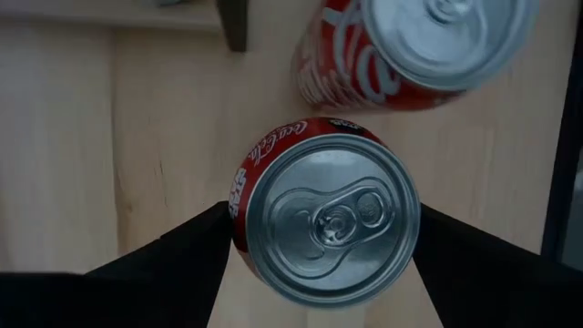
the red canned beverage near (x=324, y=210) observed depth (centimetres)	9.2
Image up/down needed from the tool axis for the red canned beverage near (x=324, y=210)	up
